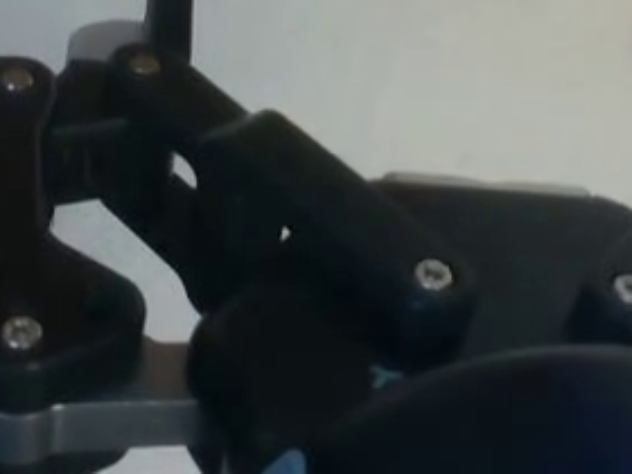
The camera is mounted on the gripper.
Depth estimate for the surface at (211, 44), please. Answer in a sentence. From where the picture was taken, the surface at (211, 44) is about 407 millimetres away.
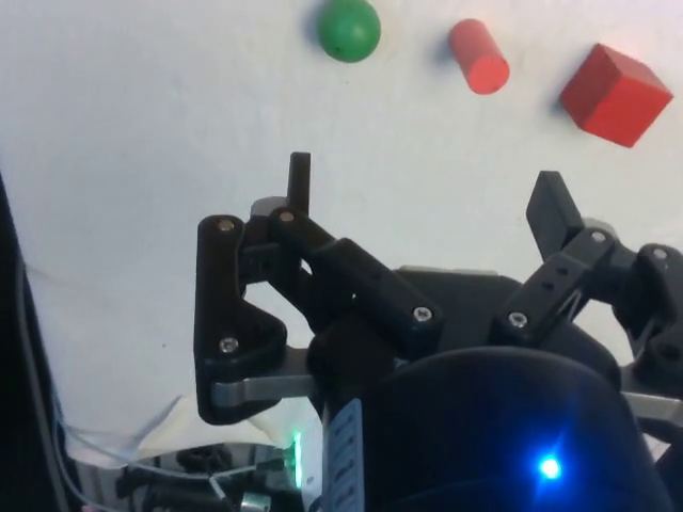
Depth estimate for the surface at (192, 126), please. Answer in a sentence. From where the picture was taken, the surface at (192, 126) is about 514 millimetres away.
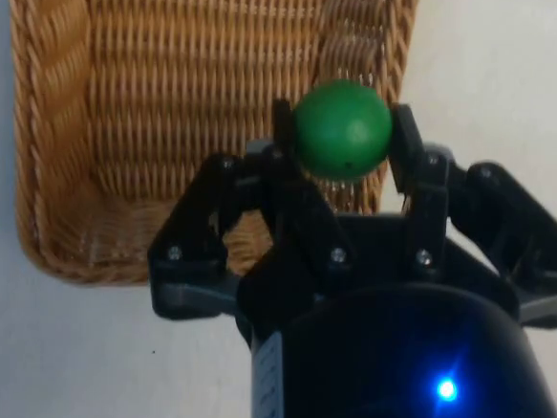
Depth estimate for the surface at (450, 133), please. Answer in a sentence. From where the picture was taken, the surface at (450, 133) is about 387 millimetres away.
